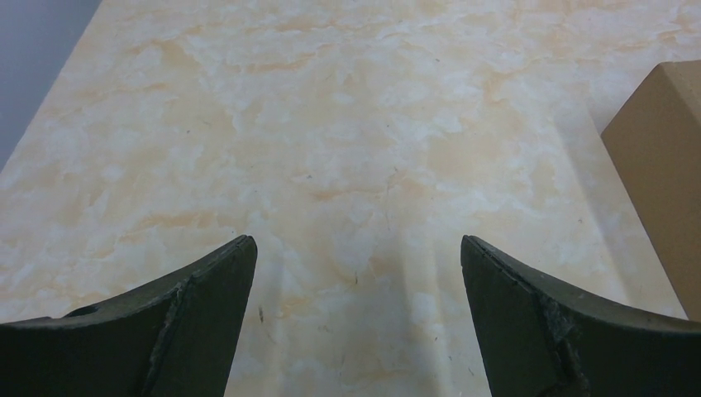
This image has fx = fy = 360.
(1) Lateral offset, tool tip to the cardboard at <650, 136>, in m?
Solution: Roughly 0.163 m right for the cardboard at <650, 136>.
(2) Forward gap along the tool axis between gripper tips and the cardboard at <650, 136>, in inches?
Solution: Approx. 2.8 in.
